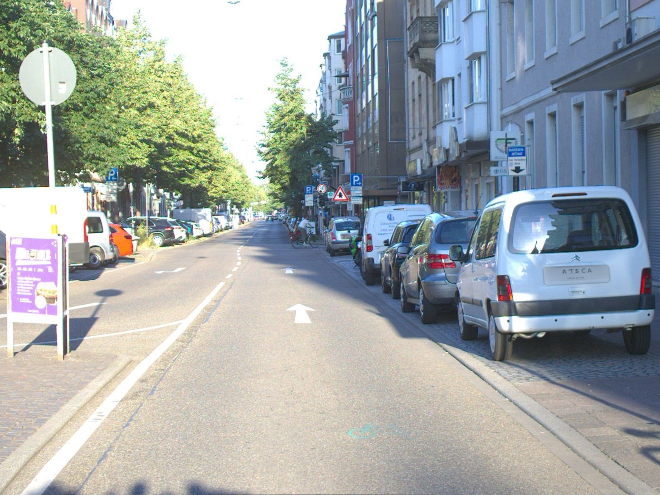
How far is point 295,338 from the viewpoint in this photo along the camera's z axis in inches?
729

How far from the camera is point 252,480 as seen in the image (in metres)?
8.44

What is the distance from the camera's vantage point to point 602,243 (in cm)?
1683

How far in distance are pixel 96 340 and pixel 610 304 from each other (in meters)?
6.78

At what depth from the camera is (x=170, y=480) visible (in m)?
8.36

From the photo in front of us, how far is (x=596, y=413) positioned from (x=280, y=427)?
2557 millimetres

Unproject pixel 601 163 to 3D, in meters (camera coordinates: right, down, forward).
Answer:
(5.73, -1.75, 29.91)

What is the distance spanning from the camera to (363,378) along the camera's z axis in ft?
45.8

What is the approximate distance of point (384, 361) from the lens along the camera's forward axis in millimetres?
15657

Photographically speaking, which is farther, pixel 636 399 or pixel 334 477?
pixel 636 399

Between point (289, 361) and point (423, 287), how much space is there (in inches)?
254

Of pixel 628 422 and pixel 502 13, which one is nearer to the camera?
pixel 628 422

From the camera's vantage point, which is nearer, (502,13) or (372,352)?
(372,352)

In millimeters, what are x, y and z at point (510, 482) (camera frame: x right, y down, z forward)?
(1080, 1397, 8464)

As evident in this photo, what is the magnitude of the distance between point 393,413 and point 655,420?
6.87 ft

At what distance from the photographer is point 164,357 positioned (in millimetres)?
15571

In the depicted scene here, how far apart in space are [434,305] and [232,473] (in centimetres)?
1185

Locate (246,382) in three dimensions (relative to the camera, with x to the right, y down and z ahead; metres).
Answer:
(-0.79, 1.28, 13.45)

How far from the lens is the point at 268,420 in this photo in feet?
35.5

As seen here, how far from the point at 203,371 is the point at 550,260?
370 cm

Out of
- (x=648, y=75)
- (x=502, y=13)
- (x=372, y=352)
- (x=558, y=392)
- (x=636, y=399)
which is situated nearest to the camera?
(x=636, y=399)

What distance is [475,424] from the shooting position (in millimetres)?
10807

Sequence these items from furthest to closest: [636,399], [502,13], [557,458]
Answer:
[502,13] > [636,399] > [557,458]
